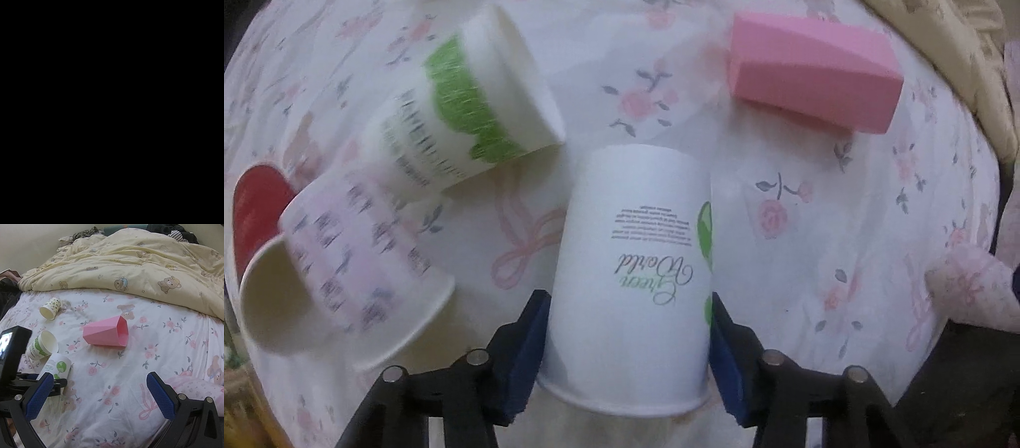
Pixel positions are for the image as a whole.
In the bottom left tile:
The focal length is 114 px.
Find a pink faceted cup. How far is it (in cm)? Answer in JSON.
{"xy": [107, 333], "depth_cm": 23.5}
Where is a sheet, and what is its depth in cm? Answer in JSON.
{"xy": [122, 383], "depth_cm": 21.3}
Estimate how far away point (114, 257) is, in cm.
43.8
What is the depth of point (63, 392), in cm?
24.5
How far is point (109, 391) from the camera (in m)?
0.214
